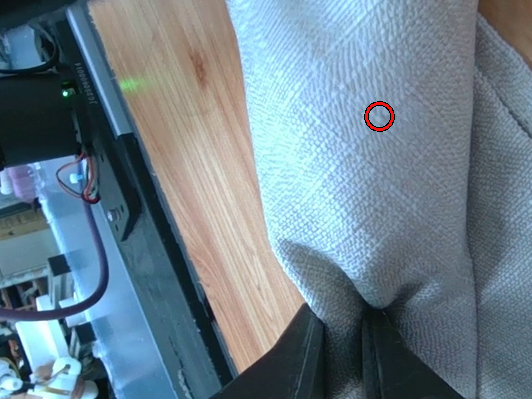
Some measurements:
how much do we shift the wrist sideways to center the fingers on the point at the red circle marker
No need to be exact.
Right: 8 millimeters
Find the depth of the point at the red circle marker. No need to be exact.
~106 millimeters
